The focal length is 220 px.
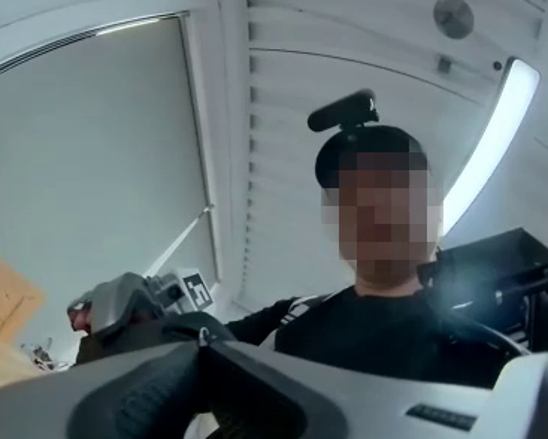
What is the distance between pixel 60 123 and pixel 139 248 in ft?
3.349

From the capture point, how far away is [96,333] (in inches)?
4.53

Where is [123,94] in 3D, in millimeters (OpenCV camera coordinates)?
(-719, -668, 899)

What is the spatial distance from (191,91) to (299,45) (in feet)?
2.689

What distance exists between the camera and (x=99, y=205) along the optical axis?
95.6cm

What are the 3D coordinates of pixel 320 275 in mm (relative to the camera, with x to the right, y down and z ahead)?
(620, 718, 2999)

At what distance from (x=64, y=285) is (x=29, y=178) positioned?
64.5cm

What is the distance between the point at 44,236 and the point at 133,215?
61.3cm

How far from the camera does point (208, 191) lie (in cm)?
216.4

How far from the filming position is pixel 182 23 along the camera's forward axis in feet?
3.621

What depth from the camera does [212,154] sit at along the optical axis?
75.63 inches

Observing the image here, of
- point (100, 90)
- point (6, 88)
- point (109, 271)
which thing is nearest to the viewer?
point (6, 88)

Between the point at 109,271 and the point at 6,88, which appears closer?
the point at 6,88

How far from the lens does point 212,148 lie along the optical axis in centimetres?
188.1

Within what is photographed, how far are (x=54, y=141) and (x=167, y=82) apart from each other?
0.823 meters

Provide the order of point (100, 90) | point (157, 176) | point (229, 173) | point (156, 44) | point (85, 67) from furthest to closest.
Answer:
point (229, 173)
point (157, 176)
point (156, 44)
point (100, 90)
point (85, 67)

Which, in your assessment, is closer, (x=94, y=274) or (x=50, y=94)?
(x=50, y=94)

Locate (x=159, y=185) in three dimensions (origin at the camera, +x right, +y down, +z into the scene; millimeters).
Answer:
(-787, -249, 1427)

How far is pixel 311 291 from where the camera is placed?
3.320 m

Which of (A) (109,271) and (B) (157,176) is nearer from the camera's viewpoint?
(A) (109,271)

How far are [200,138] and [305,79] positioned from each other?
0.915 metres

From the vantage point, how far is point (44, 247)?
2.198 ft

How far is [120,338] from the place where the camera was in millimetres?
123
